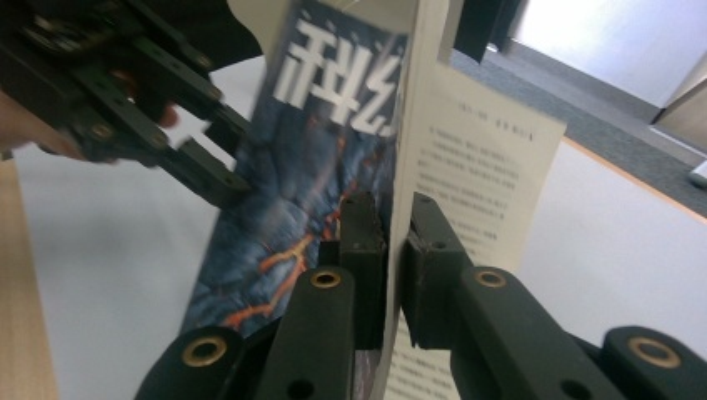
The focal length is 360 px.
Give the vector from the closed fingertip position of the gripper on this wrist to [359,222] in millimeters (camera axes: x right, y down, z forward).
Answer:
(-7, -1, -21)

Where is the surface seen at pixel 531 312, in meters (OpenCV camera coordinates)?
(0.031, 0.020, 0.062)

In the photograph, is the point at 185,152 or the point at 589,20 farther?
the point at 589,20

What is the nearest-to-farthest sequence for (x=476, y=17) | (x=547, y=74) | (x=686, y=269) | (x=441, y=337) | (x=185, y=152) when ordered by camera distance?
(x=441, y=337), (x=185, y=152), (x=686, y=269), (x=476, y=17), (x=547, y=74)

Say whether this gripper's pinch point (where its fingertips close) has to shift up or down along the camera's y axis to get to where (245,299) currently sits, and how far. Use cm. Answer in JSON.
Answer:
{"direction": "down", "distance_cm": 4.8}

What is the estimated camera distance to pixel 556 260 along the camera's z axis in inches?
12.12

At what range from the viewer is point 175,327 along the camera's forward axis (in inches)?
10.57

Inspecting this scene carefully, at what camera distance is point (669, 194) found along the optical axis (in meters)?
1.219

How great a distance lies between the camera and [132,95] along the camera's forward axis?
20.4cm

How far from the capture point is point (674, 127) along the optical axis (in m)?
1.463

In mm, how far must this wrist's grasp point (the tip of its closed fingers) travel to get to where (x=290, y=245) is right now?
91

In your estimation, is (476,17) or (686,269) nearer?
(686,269)

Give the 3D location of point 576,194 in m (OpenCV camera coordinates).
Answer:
(0.222, -0.005, 0.359)

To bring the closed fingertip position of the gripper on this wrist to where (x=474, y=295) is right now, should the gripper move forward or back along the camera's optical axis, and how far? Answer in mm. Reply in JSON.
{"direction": "back", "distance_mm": 45}

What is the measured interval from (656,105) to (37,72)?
1.882 metres

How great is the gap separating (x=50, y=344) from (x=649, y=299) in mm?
455

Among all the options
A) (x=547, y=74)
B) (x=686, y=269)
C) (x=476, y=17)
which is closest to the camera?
(x=686, y=269)

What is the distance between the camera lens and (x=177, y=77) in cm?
19.6

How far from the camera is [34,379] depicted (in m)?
0.246

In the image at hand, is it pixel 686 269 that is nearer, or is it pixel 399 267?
pixel 399 267

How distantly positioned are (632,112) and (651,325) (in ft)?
5.257

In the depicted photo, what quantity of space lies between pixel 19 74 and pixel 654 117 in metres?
1.888

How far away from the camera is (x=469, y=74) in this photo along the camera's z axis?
5.644 feet

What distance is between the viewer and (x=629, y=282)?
29.4 centimetres

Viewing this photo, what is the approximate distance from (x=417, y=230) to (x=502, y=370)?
36 mm

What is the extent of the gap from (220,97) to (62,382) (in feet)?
0.729

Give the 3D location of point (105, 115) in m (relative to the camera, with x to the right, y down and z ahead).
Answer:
(-0.112, -0.038, 0.163)
